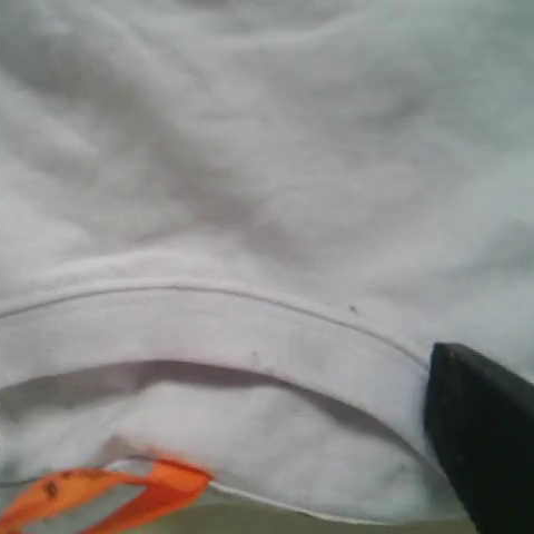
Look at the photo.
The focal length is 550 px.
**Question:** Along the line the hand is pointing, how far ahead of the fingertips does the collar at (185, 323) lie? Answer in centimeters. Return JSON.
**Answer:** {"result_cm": 2.0}

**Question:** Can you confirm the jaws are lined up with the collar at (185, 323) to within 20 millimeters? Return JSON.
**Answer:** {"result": true}

